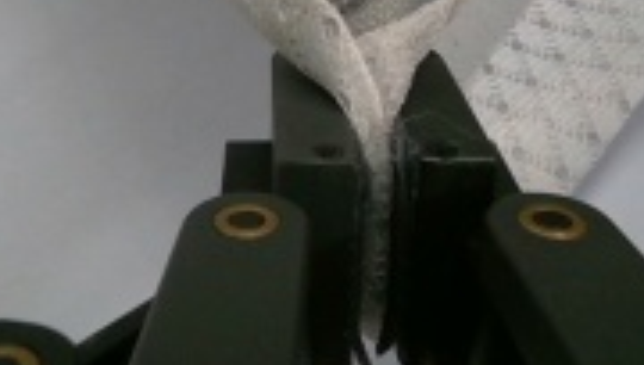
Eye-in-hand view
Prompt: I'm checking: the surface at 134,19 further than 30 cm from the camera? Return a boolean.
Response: False

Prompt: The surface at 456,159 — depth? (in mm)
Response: 83 mm.

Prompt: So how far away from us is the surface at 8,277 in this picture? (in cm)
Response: 17.7 cm.

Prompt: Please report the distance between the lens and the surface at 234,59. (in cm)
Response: 21.7 cm.

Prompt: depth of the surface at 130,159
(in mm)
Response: 196 mm.

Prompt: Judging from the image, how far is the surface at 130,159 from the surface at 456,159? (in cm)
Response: 13.0 cm.

